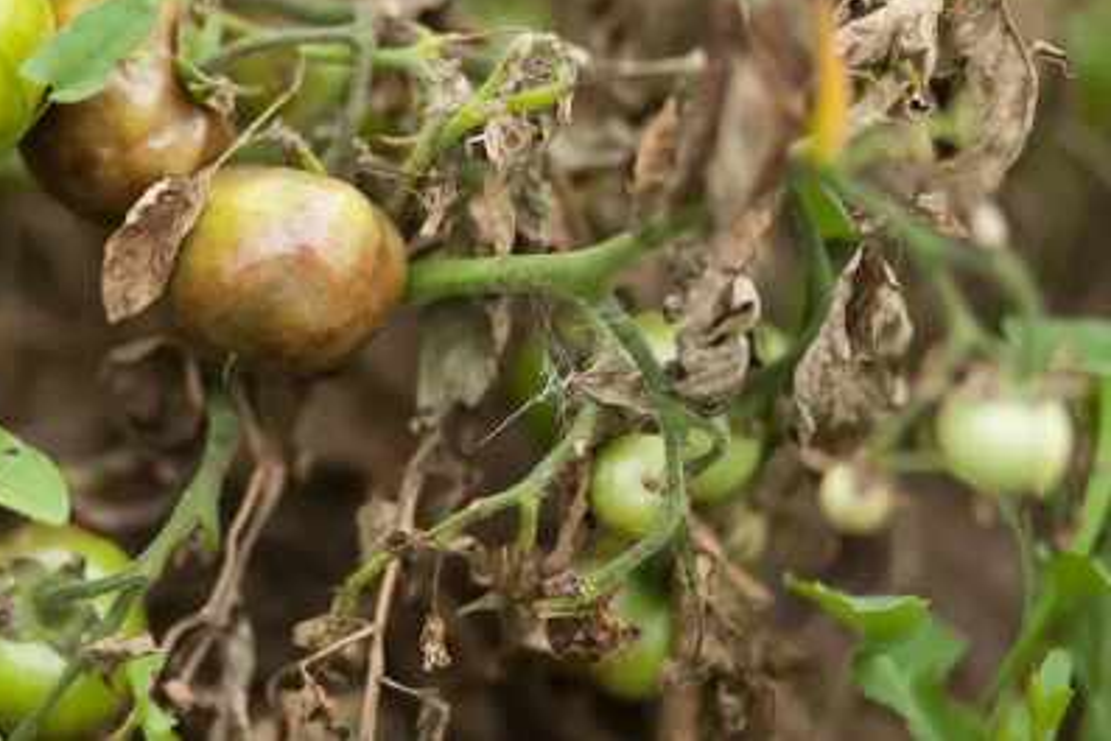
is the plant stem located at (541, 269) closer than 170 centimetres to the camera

Yep

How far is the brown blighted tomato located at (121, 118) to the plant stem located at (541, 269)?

11.0 centimetres

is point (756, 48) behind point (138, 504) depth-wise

Nope

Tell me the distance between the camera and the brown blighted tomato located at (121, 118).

80.3 centimetres

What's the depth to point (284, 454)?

93.2 centimetres

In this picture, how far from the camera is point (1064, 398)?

90.9 centimetres

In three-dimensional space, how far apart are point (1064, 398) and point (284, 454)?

21.9 centimetres

